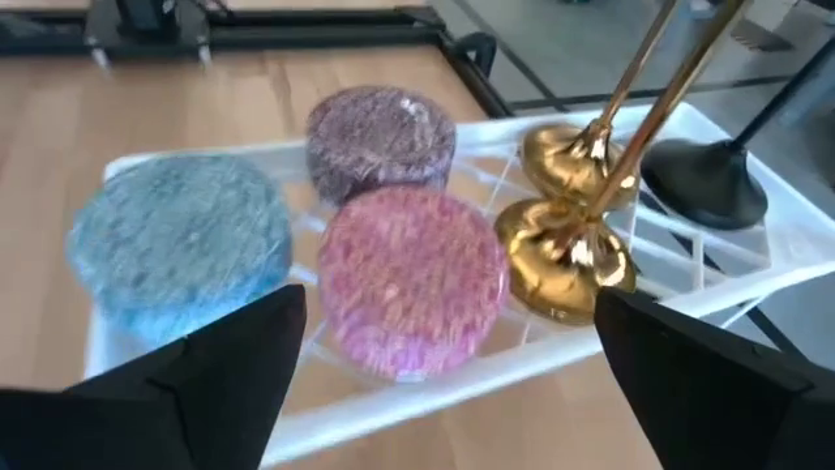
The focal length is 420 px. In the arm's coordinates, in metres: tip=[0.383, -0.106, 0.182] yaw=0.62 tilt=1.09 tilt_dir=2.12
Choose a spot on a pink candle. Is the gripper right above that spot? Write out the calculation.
Pink candle: pixel (411, 276)
Going straight down, the gripper lands at: (446, 332)
Error right in the image ~ -0.011 m
Error up in the image ~ 0.015 m
Image right, in the arm's axes = (cos(yaw), sin(yaw)) = (cos(0.62), sin(0.62)) = (0.814, 0.581)
Image up, in the arm's axes = (-sin(yaw), cos(yaw)) = (-0.581, 0.814)
Move = error right * image right + error up * image up = -0.011 * (0.814, 0.581) + 0.015 * (-0.581, 0.814) = (-0.018, 0.006) m
Goal = tip + move = (0.383, -0.106) + (-0.018, 0.006) = (0.365, -0.100) m
Length of the move = sqrt((-0.018)**2 + 0.006**2) = 0.019 m
Lined up (within 0.02 m)? 0.019 < 0.02, so yes
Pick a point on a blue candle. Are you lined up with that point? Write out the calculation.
Blue candle: pixel (180, 248)
Going straight down, the gripper lands at: (446, 332)
Error right in the image ~ -0.077 m
Error up in the image ~ 0.017 m
Image right, in the arm's axes = (cos(yaw), sin(yaw)) = (cos(0.62), sin(0.62)) = (0.814, 0.581)
Image up, in the arm's axes = (-sin(yaw), cos(yaw)) = (-0.581, 0.814)
Move = error right * image right + error up * image up = -0.077 * (0.814, 0.581) + 0.017 * (-0.581, 0.814) = (-0.073, -0.031) m
Goal = tip + move = (0.383, -0.106) + (-0.073, -0.031) = (0.310, -0.137) m
Length of the move = sqrt((-0.073)**2 + (-0.031)**2) = 0.079 m
Lined up (within 0.02 m)? 0.079 >= 0.02, so no
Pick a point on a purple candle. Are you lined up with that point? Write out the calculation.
Purple candle: pixel (381, 136)
Going straight down, the gripper lands at: (446, 332)
Error right in the image ~ -0.024 m
Error up in the image ~ 0.078 m
Image right, in the arm's axes = (cos(yaw), sin(yaw)) = (cos(0.62), sin(0.62)) = (0.814, 0.581)
Image up, in the arm's axes = (-sin(yaw), cos(yaw)) = (-0.581, 0.814)
Move = error right * image right + error up * image up = -0.024 * (0.814, 0.581) + 0.078 * (-0.581, 0.814) = (-0.065, 0.050) m
Goal = tip + move = (0.383, -0.106) + (-0.065, 0.050) = (0.318, -0.056) m
Length of the move = sqrt((-0.065)**2 + 0.050**2) = 0.082 m
Lined up (within 0.02 m)? 0.082 >= 0.02, so no
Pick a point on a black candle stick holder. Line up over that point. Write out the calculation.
Black candle stick holder: pixel (705, 180)
Going straight down, the gripper lands at: (446, 332)
Error right in the image ~ 0.147 m
Error up in the image ~ 0.111 m
Image right, in the arm's axes = (cos(yaw), sin(yaw)) = (cos(0.62), sin(0.62)) = (0.814, 0.581)
Image up, in the arm's axes = (-sin(yaw), cos(yaw)) = (-0.581, 0.814)
Move = error right * image right + error up * image up = 0.147 * (0.814, 0.581) + 0.111 * (-0.581, 0.814) = (0.055, 0.176) m
Goal = tip + move = (0.383, -0.106) + (0.055, 0.176) = (0.438, 0.070) m
Length of the move = sqrt(0.055**2 + 0.176**2) = 0.184 m
Lined up before moving (within 0.02 m)? 0.184 >= 0.02, so no
